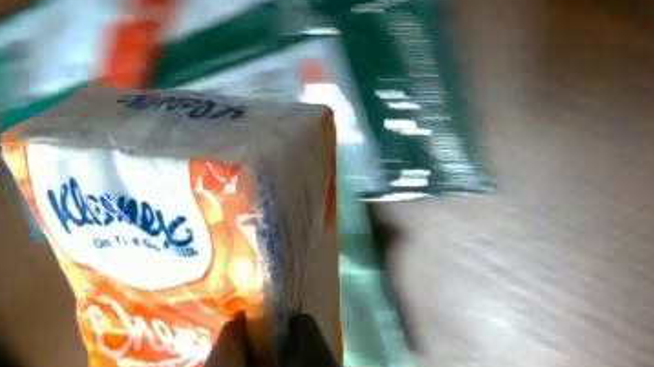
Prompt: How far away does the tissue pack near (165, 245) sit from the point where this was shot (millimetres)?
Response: 89

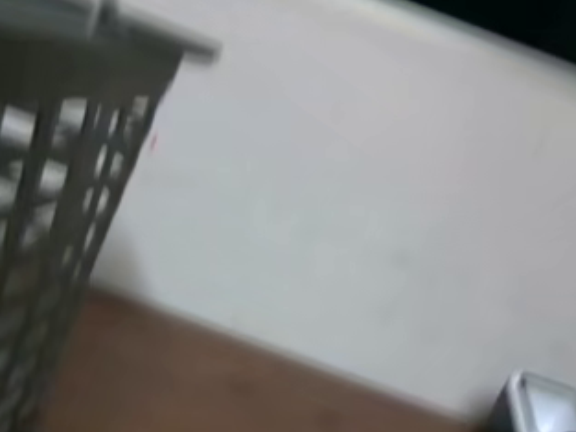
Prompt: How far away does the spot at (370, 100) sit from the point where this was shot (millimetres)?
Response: 574

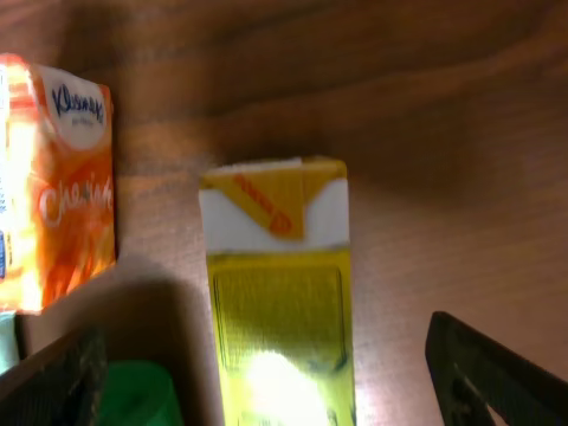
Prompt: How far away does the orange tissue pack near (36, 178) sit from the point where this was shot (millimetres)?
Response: 104

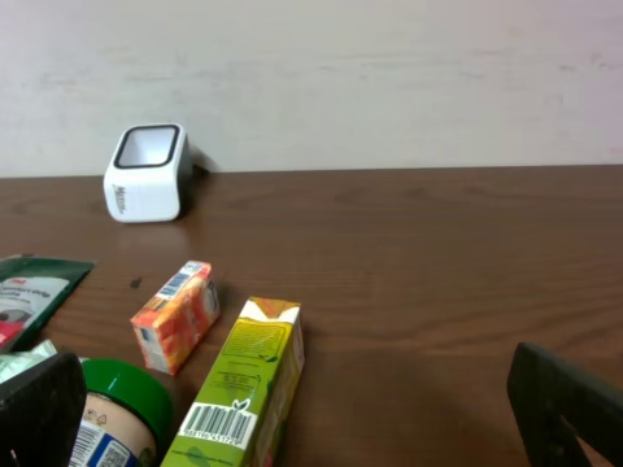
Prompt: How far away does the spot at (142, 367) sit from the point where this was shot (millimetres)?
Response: 309

